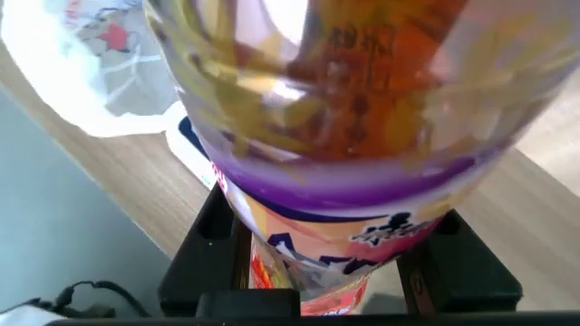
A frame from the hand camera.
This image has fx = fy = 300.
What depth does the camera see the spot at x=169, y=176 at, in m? 0.387 m
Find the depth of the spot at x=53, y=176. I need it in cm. 102.9 cm
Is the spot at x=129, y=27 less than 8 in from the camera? no
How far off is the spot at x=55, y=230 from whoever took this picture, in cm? 98.5 cm
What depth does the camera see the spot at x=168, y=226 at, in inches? 14.5 in
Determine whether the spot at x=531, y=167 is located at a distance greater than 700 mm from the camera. no
